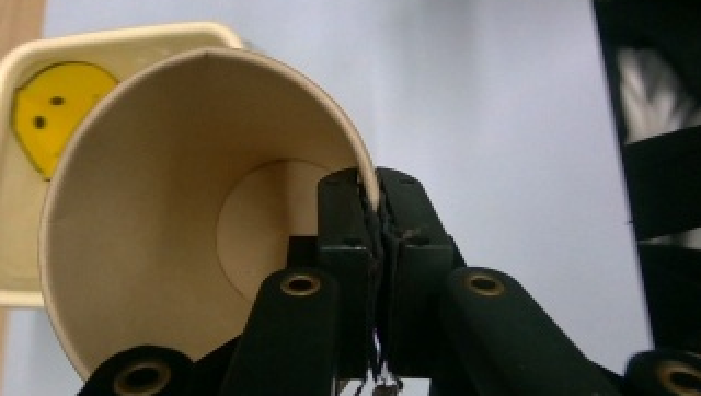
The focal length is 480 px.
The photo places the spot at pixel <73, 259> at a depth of 0.11 metres.
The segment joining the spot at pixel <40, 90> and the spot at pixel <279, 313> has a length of 0.30 metres.
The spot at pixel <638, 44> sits 0.42 metres from the camera.
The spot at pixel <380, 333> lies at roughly 0.09 metres from the camera.
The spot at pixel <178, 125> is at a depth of 0.14 metres.
